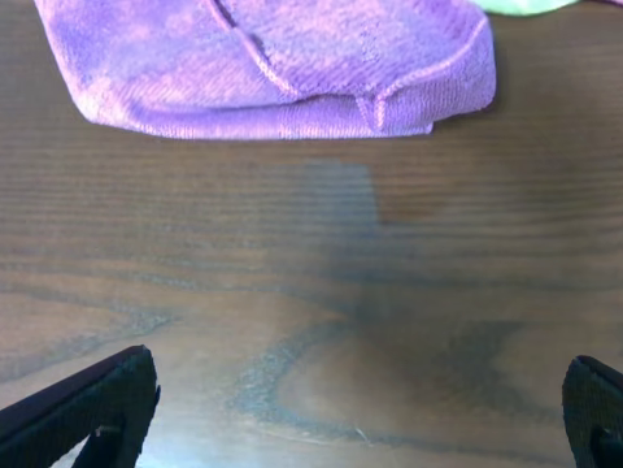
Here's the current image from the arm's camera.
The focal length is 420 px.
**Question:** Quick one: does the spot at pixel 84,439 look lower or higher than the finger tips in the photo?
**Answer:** lower

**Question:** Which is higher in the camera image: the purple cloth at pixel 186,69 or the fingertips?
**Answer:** the purple cloth at pixel 186,69

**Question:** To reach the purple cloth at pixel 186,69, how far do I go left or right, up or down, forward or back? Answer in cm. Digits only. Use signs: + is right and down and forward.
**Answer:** (-7.9, -5.9, +13.3)

